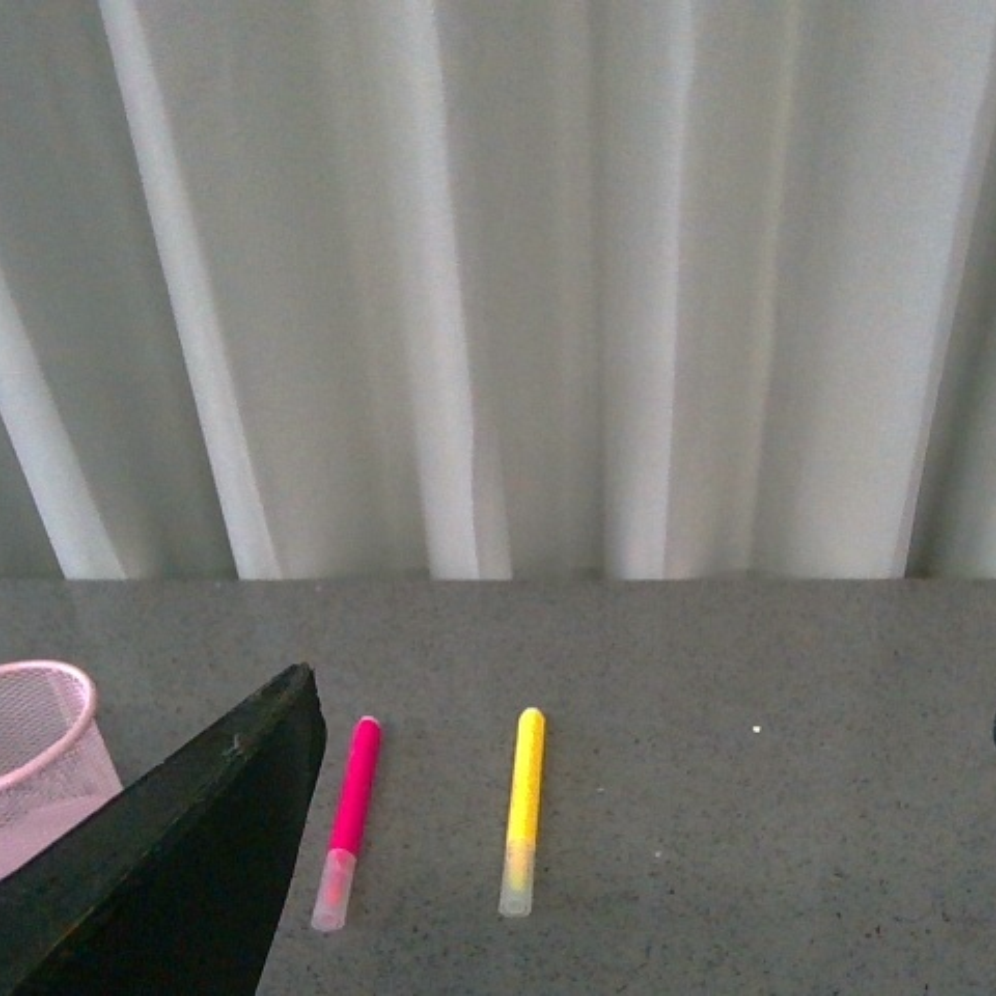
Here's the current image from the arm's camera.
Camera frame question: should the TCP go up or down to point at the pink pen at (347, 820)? down
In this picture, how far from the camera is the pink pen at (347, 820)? 42.8 centimeters
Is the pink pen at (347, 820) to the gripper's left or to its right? left
